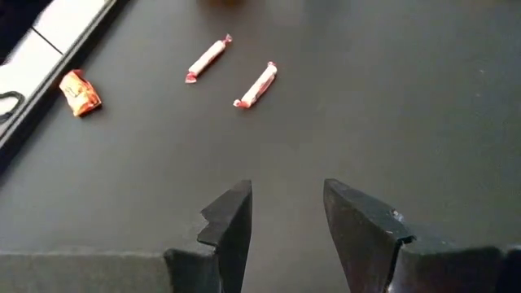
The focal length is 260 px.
Prompt: Where's the orange-red candy packet at pixel (84, 101) relative to the claw, left or right?
Response: Left for the orange-red candy packet at pixel (84, 101).

Prompt: how far forward along the tool axis is the orange-red candy packet at pixel (84, 101) relative to the finger tips
Response: Still 24.2 cm.

